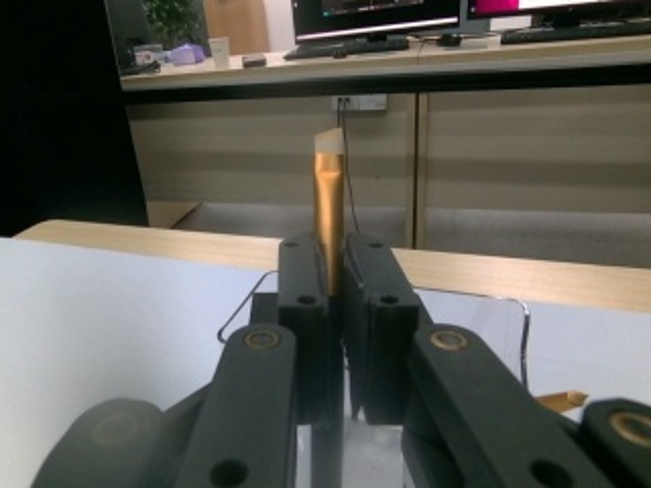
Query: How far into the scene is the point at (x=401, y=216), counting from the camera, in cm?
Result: 163cm
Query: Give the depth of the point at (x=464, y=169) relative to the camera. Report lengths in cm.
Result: 146cm
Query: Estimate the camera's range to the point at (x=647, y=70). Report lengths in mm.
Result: 873mm
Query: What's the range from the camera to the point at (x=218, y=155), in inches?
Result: 65in
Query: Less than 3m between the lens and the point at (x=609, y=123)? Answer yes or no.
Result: Yes
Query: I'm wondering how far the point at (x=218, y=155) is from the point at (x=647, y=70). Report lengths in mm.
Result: 1273mm
